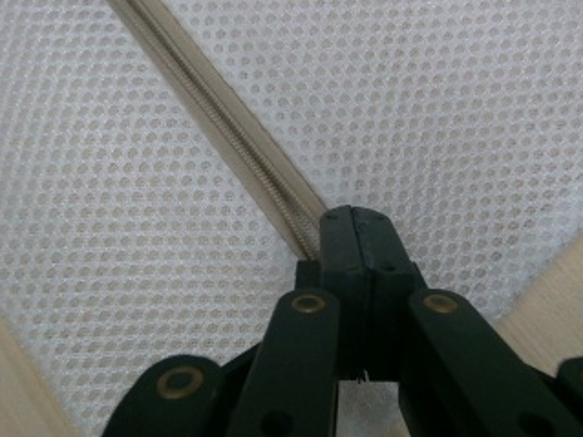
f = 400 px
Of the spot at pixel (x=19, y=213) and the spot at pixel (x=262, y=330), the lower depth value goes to the spot at pixel (x=262, y=330).
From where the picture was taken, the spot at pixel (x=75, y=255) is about 116 millimeters away.
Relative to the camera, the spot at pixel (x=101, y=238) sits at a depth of 116 millimeters.
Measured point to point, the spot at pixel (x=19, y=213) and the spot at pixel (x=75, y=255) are 21 millimeters apart.
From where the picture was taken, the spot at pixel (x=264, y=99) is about 117 millimeters away.
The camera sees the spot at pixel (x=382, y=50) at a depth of 116 millimeters.
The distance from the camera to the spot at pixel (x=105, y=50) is 123 millimeters.
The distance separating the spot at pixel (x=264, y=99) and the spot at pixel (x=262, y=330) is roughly 65 millimeters.
